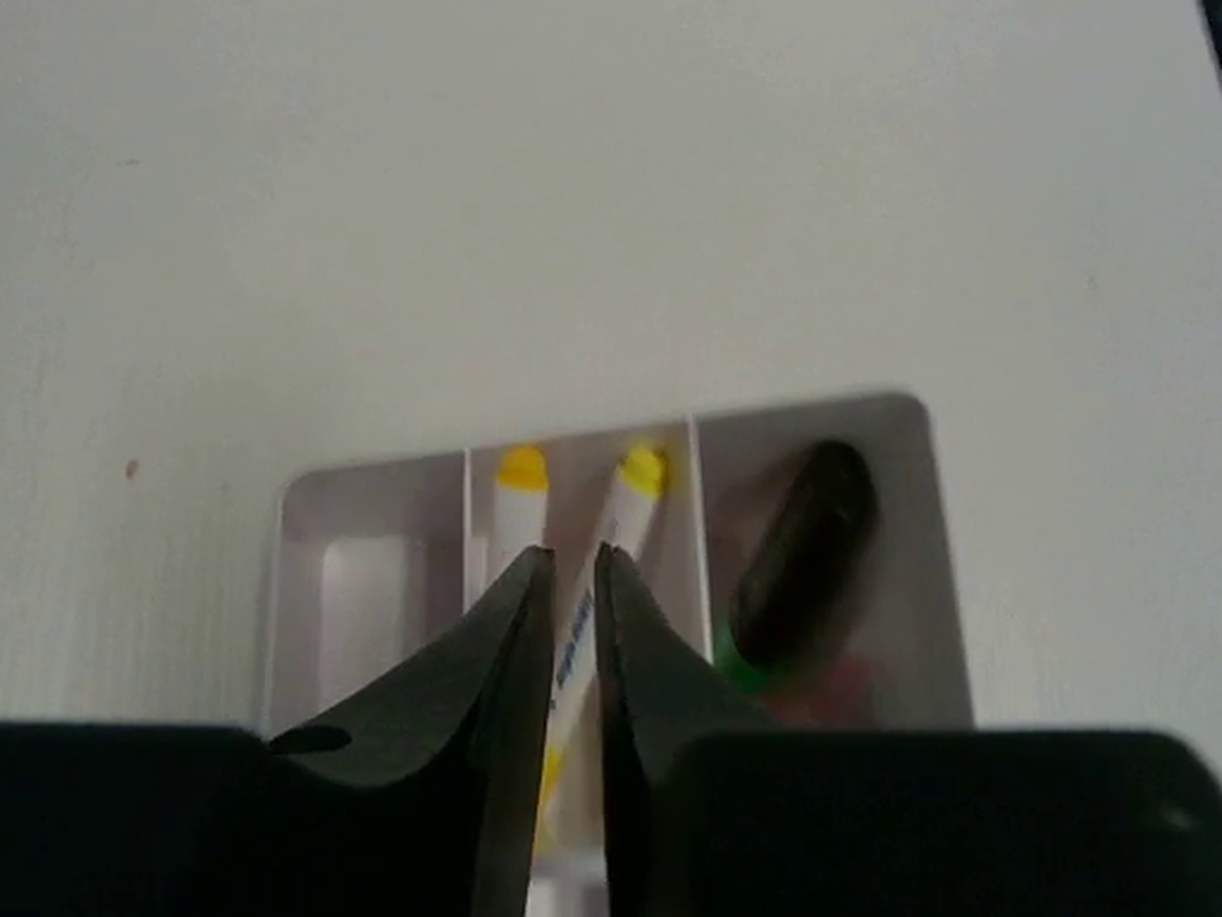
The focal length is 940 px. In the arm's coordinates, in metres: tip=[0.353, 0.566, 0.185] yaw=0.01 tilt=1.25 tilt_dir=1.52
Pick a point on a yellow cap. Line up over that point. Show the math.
Yellow cap: at (631, 481)
Going straight down, the gripper lands at: (505, 690)
Error right in the image ≈ 0.023 m
Error up in the image ≈ 0.041 m
Image right, in the arm's axes = (cos(yaw), sin(yaw)) = (cos(0.01), sin(0.01)) = (1.000, 0.010)
Image up, in the arm's axes = (-sin(yaw), cos(yaw)) = (-0.010, 1.000)
Move = error right * image right + error up * image up = 0.023 * (1.000, 0.010) + 0.041 * (-0.010, 1.000) = (0.023, 0.041) m
Goal = tip + move = (0.353, 0.566) + (0.023, 0.041) = (0.376, 0.607) m
Distance to move = sqrt(0.023^2 + 0.041^2) = 0.047 m
Already lined up (within 0.02 m)? 0.047 >= 0.02, so no
